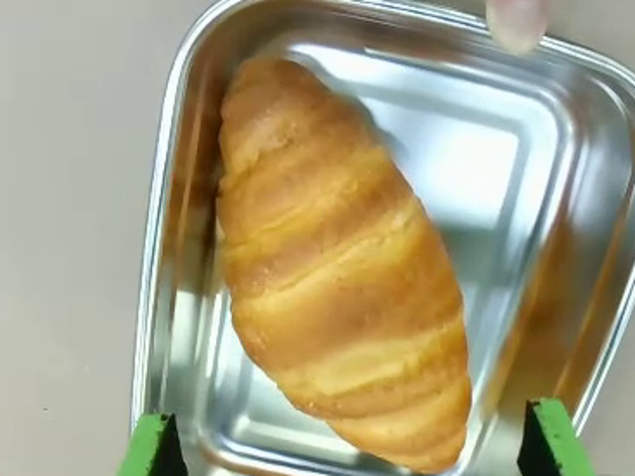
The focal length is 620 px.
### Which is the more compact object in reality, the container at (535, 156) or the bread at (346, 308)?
The bread

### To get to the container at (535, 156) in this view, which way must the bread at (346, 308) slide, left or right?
Right

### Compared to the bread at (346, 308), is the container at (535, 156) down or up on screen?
Up

